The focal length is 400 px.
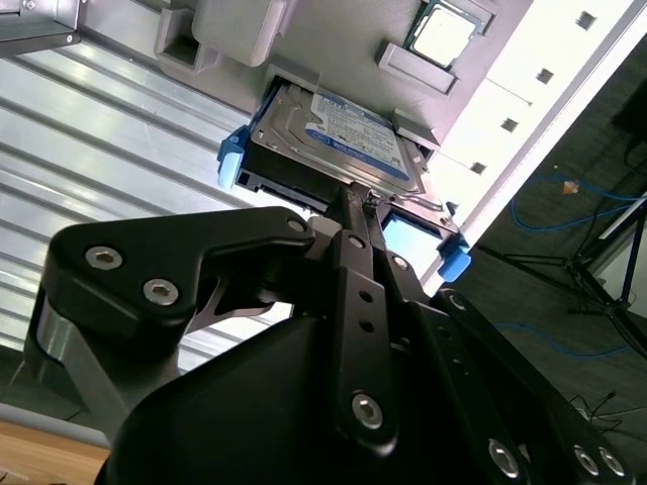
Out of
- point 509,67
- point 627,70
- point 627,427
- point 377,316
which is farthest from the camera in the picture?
point 627,427

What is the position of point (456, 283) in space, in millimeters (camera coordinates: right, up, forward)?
(456, -147, 1359)

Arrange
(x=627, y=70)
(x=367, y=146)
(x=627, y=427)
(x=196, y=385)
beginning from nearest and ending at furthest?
(x=196, y=385) < (x=367, y=146) < (x=627, y=70) < (x=627, y=427)

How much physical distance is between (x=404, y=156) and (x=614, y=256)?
122.5 cm

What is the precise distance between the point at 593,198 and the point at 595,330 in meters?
0.549

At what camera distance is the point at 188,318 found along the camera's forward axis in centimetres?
7.2

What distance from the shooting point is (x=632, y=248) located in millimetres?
1036

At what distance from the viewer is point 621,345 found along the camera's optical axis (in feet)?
4.859

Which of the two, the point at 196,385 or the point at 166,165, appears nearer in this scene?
the point at 196,385

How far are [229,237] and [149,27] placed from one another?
0.257m

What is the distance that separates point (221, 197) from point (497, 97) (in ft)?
0.771

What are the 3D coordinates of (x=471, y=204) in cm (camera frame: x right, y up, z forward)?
(12.9, 3.1, 34.4)

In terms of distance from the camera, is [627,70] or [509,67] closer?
[509,67]

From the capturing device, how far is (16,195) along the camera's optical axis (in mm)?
353

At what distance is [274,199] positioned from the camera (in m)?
0.348

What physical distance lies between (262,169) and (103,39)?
0.688 ft

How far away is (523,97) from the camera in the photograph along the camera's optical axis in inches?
11.67

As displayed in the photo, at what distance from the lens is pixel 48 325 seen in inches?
2.96

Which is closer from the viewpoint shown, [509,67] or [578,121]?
[509,67]

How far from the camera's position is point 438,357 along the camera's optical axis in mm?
82

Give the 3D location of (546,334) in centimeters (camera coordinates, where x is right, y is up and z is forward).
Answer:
(82.7, -35.0, 146.4)

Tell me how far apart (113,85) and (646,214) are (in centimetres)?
123.6

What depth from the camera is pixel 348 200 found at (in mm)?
154
